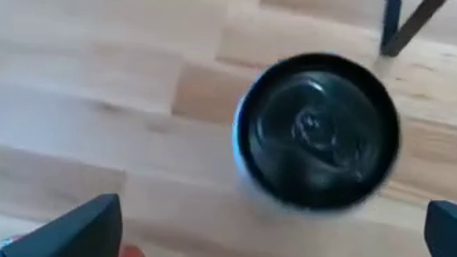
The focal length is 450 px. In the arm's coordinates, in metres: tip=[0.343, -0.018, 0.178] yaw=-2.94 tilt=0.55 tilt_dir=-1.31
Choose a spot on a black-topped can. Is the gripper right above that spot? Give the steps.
Black-topped can: pixel (298, 144)
Where the gripper would land: (269, 221)
Error right in the picture ~ 0.007 m
Error up in the picture ~ 0.024 m
Picture right, in the arm's axes = (cos(yaw), sin(yaw)) = (cos(-2.94), sin(-2.94)) = (-0.980, -0.200)
Picture up, in the arm's axes = (-sin(yaw), cos(yaw)) = (0.200, -0.980)
Move = error right * picture right + error up * picture up = 0.007 * (-0.980, -0.200) + 0.024 * (0.200, -0.980) = (-0.002, -0.025) m
New position = tip + move = (0.343, -0.018) + (-0.002, -0.025) = (0.341, -0.043) m
Distance to move = sqrt((-0.002)**2 + (-0.025)**2) = 0.025 m
Lined up (within 0.02 m)? 0.025 >= 0.02, so no
